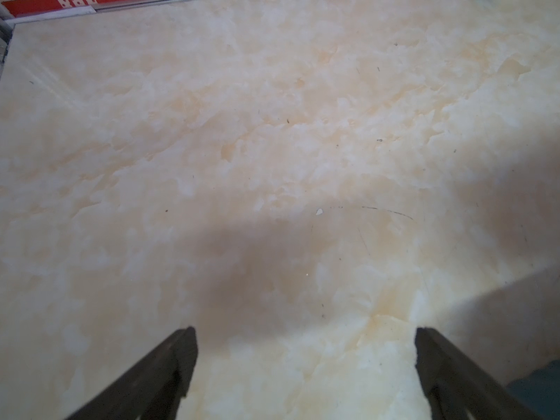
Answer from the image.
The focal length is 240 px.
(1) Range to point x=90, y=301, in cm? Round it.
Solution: The depth is 21 cm.
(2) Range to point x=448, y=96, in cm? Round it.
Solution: Somewhere near 25 cm.
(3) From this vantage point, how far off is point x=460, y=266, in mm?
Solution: The depth is 190 mm.
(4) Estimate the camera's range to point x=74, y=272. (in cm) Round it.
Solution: Roughly 22 cm from the viewpoint.
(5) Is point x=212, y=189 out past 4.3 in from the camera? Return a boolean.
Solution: true
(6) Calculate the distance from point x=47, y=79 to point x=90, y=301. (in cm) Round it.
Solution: Around 25 cm.
